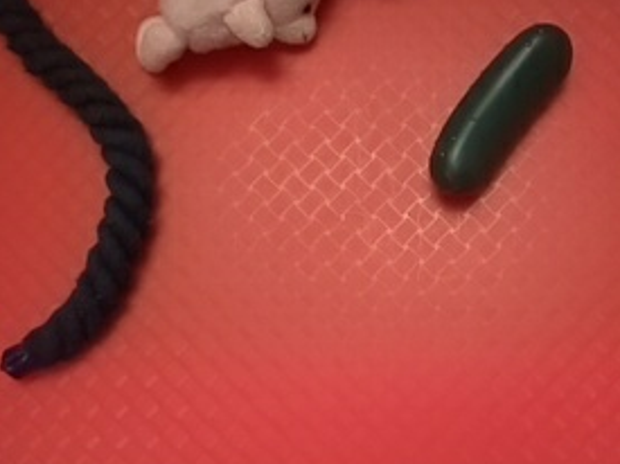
If you measured the plastic pickle near <499, 106> with a tape, what would you get along its longest side? Use a full sentence.
Answer:
Along its longest axis, the plastic pickle near <499, 106> measures 7.6cm.
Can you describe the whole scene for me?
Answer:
The view looks down on a red surface with a woven-looking pattern that catches the light near the middle. A thick dark rope curves down the left side, and a pale stuffed toy is partly cut off at the top. A smooth, dark green, elongated object with rounded ends lies at the upper right.
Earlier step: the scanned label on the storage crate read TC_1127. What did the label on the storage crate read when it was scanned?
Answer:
TC_1127
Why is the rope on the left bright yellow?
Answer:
It isn't yellow; it's dark, nearly black.
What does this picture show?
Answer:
A dark twisted rope, part of a pale plush toy and a dark green rounded object lie on a red textured surface.
Does the plastic pickle near <499, 106> stretch wider than 6cm? Yes or no?
Answer:
No.
